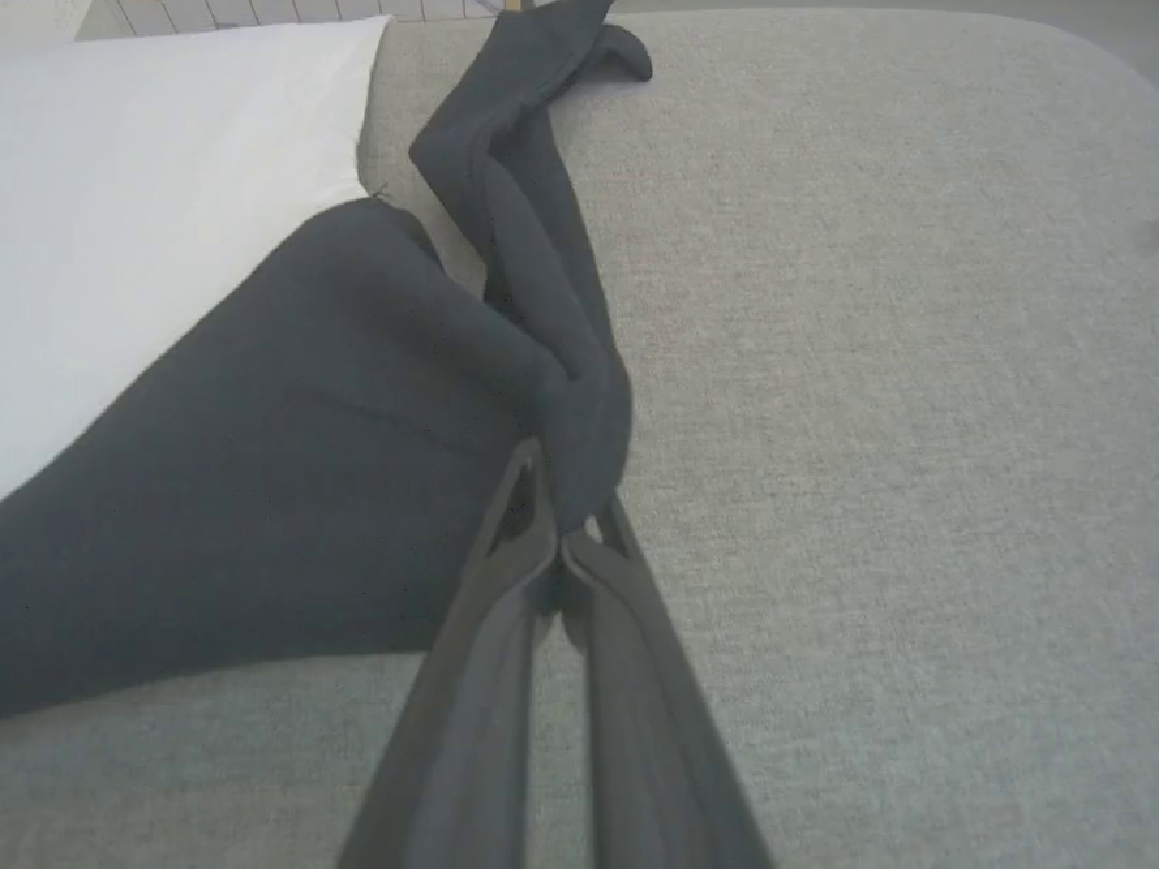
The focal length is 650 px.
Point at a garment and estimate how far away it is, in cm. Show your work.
Pixel: (240, 532)
Edge pixels: (155, 365), (400, 650)
Apparent size = √((400 − 155)² + (650 − 365)²) = 376 px
Real size ≈ 10.3 cm
Distance from the camera = focal length × real size ÷ apparent size = 650 × 10.3 ÷ 376 = 17.8 cm
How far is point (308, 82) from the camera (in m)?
0.28
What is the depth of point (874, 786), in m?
0.15
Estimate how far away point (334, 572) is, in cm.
16.0
